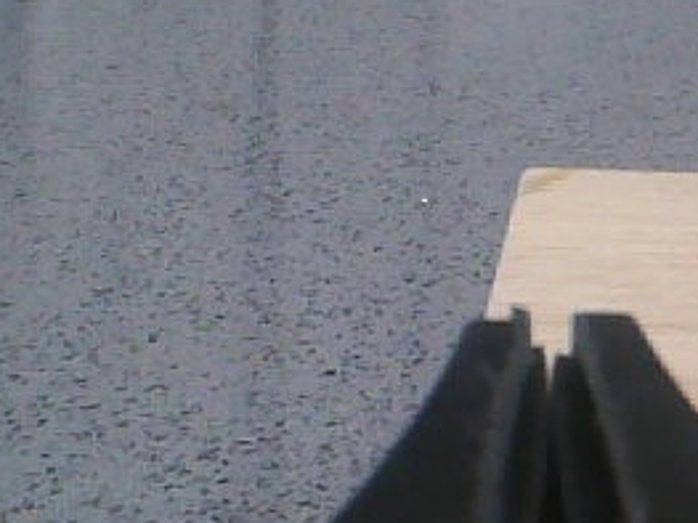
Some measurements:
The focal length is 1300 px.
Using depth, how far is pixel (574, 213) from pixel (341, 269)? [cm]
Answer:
approx. 6.7 centimetres
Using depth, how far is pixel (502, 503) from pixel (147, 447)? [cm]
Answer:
approx. 21.6 centimetres
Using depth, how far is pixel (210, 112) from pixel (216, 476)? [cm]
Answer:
approx. 22.9 centimetres
